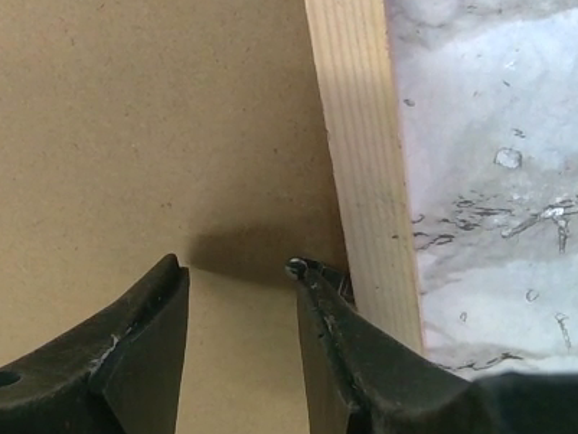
Q: Guess how far the surface at (436,146) is from the lens. I need it in centimetres. Roughly is fine. Just the number.
A: 14
Q: I want to know how far the surface at (381,280) is from the surface at (29,182). I need it in centimetres. Roughly is fine. Just the number.
A: 10
Q: What's the depth to the surface at (88,284) (centimetres)? Roughly is fine. Just the number.
A: 17
Q: What's the camera depth reading for the surface at (29,182) (centimetres)? Roughly is fine. Just the number.
A: 16
Q: Give me the range from the camera to the surface at (381,280). I need it in centimetres. Roughly is fine. Just the number.
A: 14
Q: nearer the camera? the surface at (39,80) or the surface at (9,241)
A: surface at (39,80)
Q: Give me the range from the camera to the surface at (55,74). I need it in centimetres. Roughly is fine. Just the number.
A: 14
